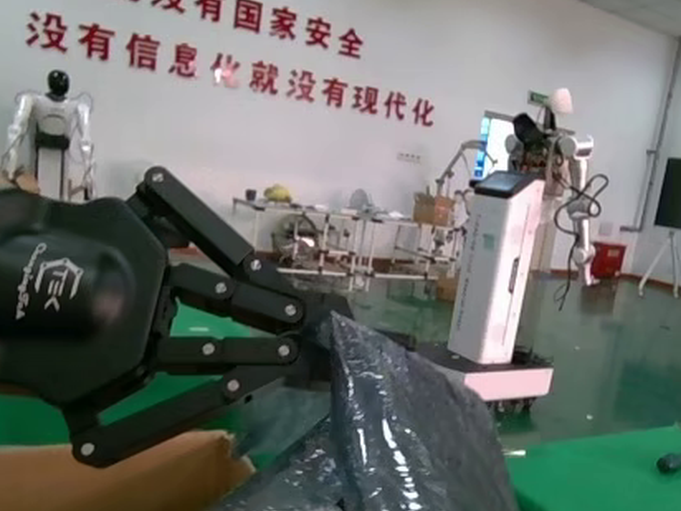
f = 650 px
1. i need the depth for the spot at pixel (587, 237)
122.3 inches.
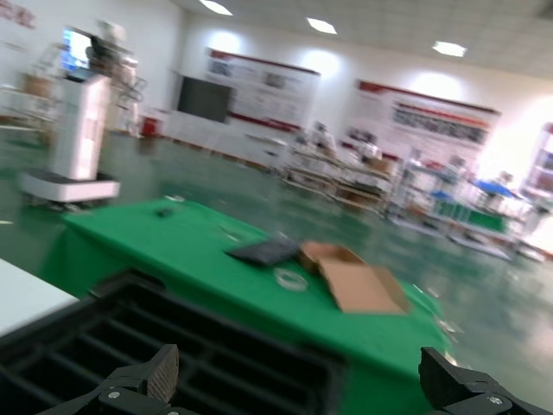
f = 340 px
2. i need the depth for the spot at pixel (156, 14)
276.3 inches.
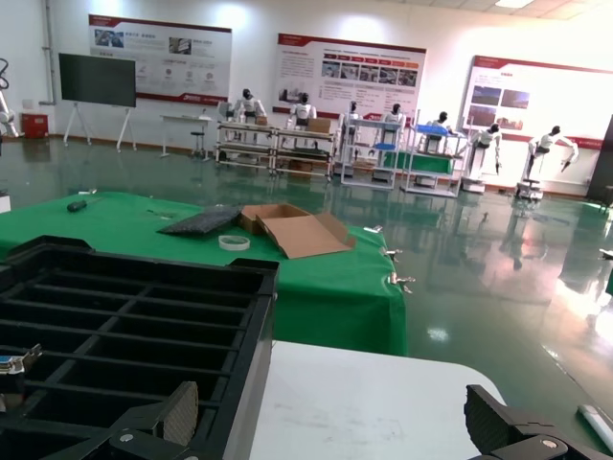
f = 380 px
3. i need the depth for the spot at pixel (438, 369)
23.8 inches.
